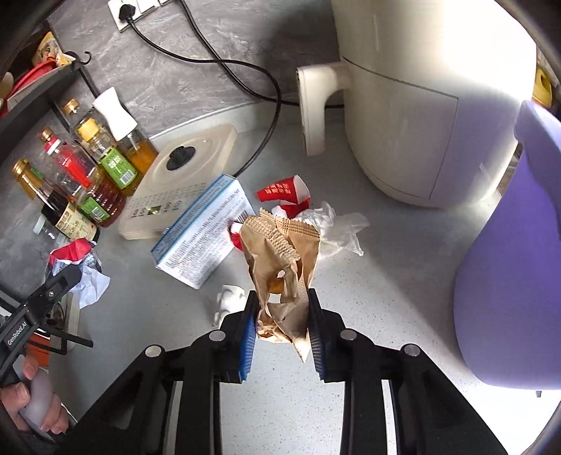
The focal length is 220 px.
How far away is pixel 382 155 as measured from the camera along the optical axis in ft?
0.574

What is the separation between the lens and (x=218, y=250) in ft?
0.690

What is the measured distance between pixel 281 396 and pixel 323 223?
0.158 meters

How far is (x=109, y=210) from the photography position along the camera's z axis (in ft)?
1.016

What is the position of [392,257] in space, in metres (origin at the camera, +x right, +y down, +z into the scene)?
(0.104, 0.016, 0.182)

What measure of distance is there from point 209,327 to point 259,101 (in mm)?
347

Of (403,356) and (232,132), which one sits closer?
(403,356)

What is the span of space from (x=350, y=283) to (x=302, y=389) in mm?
100

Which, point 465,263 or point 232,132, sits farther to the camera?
point 232,132

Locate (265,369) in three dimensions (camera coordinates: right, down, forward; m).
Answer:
(-0.012, 0.109, 0.157)

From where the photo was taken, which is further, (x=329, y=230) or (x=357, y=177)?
(x=357, y=177)

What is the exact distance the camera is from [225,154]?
11.50 inches

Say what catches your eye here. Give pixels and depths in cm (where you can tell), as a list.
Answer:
- small white blister pack (230, 298): 17.3 cm
- crumpled brown paper bag (280, 245): 11.1 cm
- purple bin (508, 280)
- red-and-white carton (284, 193): 22.4 cm
- white tissue (336, 224): 19.7 cm
- blue-and-white box (207, 230): 18.8 cm

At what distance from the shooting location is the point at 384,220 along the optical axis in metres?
0.203

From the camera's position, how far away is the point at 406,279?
16.8cm

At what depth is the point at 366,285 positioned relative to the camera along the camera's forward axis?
0.176 metres

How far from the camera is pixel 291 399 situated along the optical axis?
0.139 m

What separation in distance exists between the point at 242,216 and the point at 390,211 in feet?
0.511
